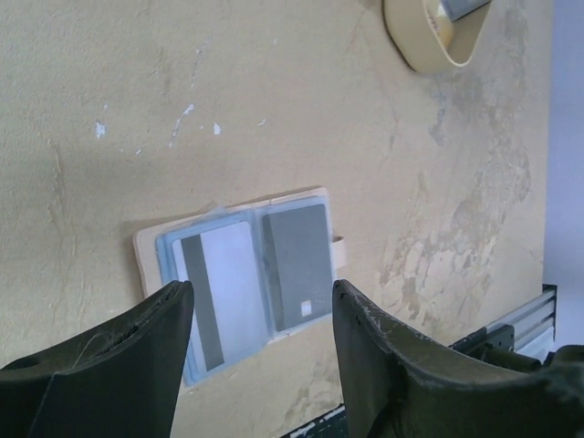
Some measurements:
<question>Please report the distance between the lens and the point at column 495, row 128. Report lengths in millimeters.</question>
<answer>519 mm</answer>
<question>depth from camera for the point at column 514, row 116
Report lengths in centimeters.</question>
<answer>55.6 cm</answer>
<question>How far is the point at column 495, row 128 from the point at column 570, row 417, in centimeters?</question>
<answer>56.0 cm</answer>
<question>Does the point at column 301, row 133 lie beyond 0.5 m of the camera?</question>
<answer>no</answer>
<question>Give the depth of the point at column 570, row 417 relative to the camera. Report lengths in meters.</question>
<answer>0.034 m</answer>
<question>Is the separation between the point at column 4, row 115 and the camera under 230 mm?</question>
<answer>yes</answer>
